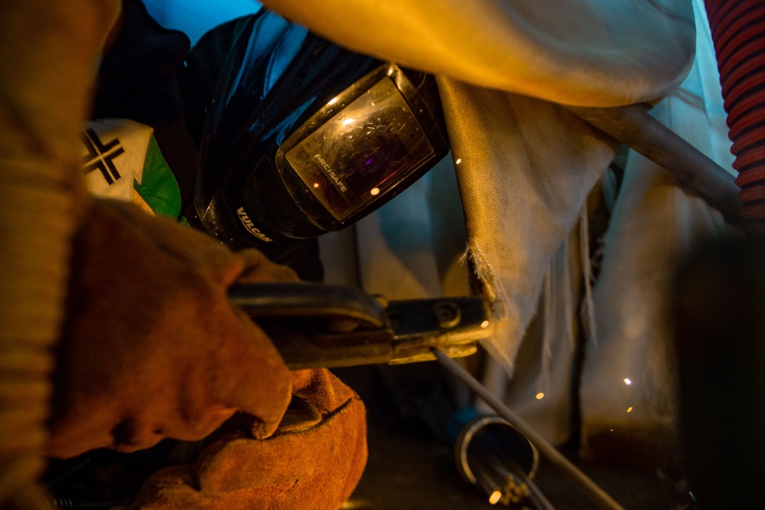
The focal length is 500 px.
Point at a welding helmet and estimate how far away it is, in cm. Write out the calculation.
Pixel: (309, 138)
Opposite edges: (194, 193), (433, 80)
Size in the image = √((433 − 194)² + (193 − 80)²) = 264 px
Real size ≈ 27.3 cm
Distance = focal length × real size / size in the image = 500 × 27.3 / 264 = 51.7 cm
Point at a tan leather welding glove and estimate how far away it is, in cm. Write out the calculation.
Pixel: (159, 338)
Opposite edges: (150, 217), (166, 435)
Size in the image = √((166 − 150)² + (435 − 217)²) = 219 px
Real size ≈ 11.8 cm
Distance = focal length × real size / size in the image = 500 × 11.8 / 219 = 26.9 cm
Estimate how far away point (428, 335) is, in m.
0.341
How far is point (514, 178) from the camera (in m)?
0.493
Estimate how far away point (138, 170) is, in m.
0.526
